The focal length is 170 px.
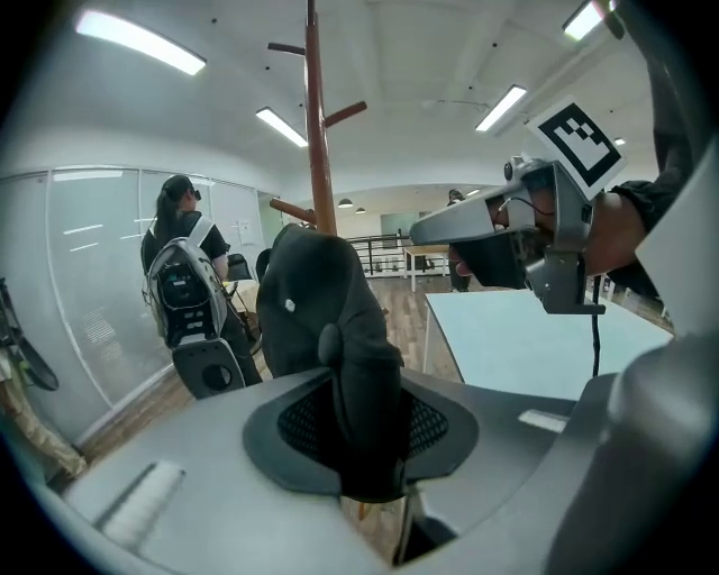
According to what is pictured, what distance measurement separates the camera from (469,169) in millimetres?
2974

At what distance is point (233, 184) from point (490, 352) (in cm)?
364.0

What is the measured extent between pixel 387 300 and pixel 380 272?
150.0 centimetres

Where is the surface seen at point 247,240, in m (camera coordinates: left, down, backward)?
(2.010, -0.786, -2.685)

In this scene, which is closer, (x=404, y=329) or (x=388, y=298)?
(x=404, y=329)

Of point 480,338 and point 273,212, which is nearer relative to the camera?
point 480,338

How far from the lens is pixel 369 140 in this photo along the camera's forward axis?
120.98 inches

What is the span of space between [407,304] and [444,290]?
3.050ft

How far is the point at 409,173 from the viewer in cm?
326.0

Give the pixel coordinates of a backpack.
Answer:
[180,280]

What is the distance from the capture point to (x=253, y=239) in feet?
9.234

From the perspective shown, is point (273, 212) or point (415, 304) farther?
point (273, 212)

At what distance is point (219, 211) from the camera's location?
205.1 centimetres

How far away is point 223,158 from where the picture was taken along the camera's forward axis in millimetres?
1897

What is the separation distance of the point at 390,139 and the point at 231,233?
12.021 ft

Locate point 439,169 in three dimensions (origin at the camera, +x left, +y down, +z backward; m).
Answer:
(-1.773, -2.552, -3.110)

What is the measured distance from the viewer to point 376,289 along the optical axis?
10.942 feet

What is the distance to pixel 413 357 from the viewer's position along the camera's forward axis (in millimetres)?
1514
